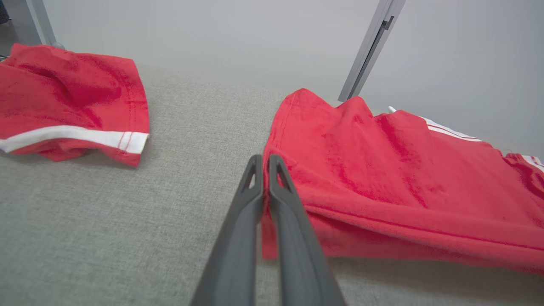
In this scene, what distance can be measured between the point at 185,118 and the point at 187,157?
0.07 metres

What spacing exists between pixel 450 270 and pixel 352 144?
0.467 feet

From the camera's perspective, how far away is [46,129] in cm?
15.4

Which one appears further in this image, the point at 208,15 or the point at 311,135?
the point at 208,15

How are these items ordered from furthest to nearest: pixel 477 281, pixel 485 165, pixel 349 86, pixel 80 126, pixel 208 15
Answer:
pixel 349 86 > pixel 208 15 > pixel 485 165 > pixel 80 126 > pixel 477 281

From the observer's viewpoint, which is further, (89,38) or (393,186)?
(89,38)

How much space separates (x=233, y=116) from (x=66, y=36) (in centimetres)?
83.6

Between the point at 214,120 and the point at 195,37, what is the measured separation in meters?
0.50

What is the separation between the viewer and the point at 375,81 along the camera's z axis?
2.160ft

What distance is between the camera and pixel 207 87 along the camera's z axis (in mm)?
338

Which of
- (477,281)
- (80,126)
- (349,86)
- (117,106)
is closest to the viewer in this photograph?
(477,281)

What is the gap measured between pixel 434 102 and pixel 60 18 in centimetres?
126.4

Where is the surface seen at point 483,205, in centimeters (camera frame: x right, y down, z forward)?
(22.1, 6.2, 20.5)

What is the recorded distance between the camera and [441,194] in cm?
20.6

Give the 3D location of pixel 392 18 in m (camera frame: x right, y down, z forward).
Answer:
(0.333, -0.350, 0.550)

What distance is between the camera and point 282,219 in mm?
70

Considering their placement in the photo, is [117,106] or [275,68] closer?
[117,106]

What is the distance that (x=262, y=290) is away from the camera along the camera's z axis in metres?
0.13

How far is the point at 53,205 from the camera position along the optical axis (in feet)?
0.48

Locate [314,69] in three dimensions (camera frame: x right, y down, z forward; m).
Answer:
(0.136, -0.239, 0.641)

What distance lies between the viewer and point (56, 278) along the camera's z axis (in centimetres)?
11.5

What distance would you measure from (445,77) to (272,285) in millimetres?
786

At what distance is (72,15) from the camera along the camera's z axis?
62.4 cm
